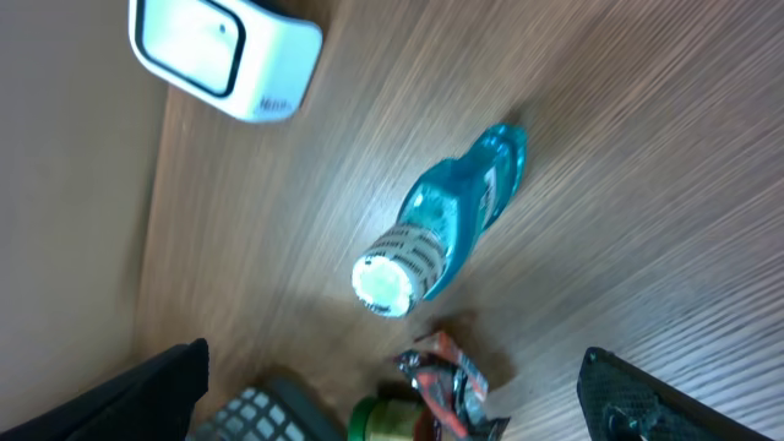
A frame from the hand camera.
If image x increased to the left instead, would the x of the teal bottle seen at column 461, row 194 minus the x of the white barcode scanner seen at column 229, row 49 be negative or positive? negative
If a plan requires the white barcode scanner seen at column 229, row 49 to be right of the gripper in the camera view, is that requirement met? no
Would the white barcode scanner seen at column 229, row 49 need a longer hook than the teal bottle seen at column 461, row 194 to pull it in to the camera? yes
In a NumPy image array indexed as img[row, col] with row 0 at the top, is the row index of the white barcode scanner seen at column 229, row 49 smaller than that of the teal bottle seen at column 461, row 194? yes
